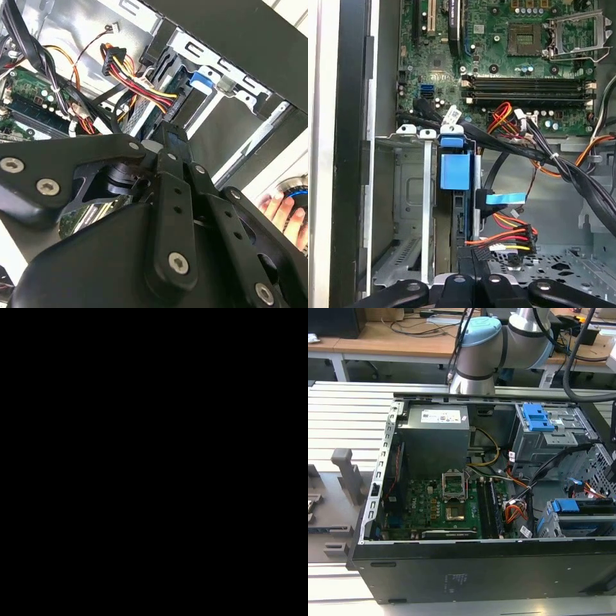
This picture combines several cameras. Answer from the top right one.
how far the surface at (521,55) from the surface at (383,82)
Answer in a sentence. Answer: A string stretched from the surface at (521,55) to the surface at (383,82) would measure 6.9 inches.
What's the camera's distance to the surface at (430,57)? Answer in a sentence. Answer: As far as I can tell, the surface at (430,57) is 13.9 inches from the camera.
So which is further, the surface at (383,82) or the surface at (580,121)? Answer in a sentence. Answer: For the surface at (383,82) versus the surface at (580,121), the deeper object is the surface at (580,121).
